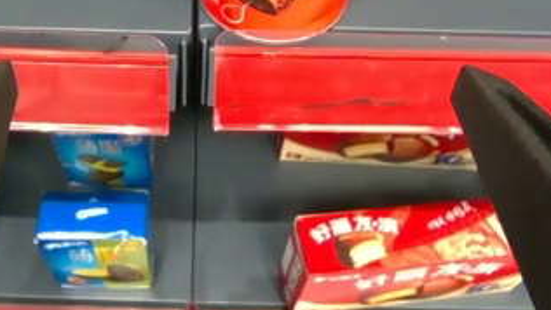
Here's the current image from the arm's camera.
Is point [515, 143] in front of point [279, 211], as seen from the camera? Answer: Yep.
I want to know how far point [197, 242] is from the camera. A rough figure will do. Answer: About 61 cm.
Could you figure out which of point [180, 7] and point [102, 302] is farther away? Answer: Point [102, 302].
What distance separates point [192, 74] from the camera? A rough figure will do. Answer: About 26 cm.
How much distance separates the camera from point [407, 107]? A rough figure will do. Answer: About 26 cm.
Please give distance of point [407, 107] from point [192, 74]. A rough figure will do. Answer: About 10 cm.
